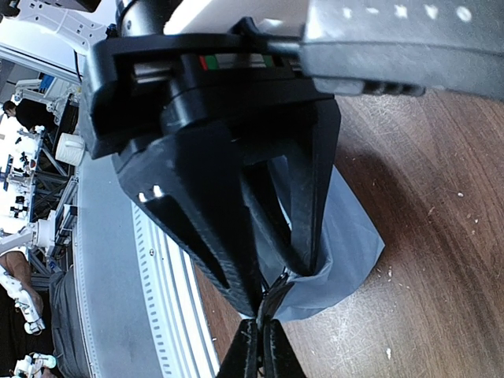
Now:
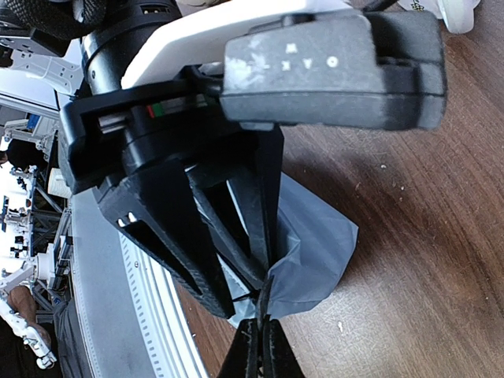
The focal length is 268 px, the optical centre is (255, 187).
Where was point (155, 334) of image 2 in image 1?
[166, 329]
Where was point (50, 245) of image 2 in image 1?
[52, 212]
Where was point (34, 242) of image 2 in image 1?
[34, 204]
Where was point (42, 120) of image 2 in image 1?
[56, 81]
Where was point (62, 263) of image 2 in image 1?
[64, 233]
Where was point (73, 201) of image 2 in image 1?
[81, 169]
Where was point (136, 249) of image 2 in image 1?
[153, 234]
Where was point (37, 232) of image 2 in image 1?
[39, 194]
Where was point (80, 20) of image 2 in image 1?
out of view
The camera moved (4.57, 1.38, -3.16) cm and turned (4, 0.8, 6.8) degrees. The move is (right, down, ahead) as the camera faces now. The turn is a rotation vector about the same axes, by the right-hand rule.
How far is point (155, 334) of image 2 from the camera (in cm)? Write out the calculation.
Match in image 1: (166, 329)
Lens distortion: too large to triangulate
Depth by eye ≈ 32.8 cm
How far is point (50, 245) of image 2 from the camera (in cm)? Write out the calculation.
Match in image 1: (52, 212)
Lens distortion: too large to triangulate
Depth by eye ≈ 85.0 cm
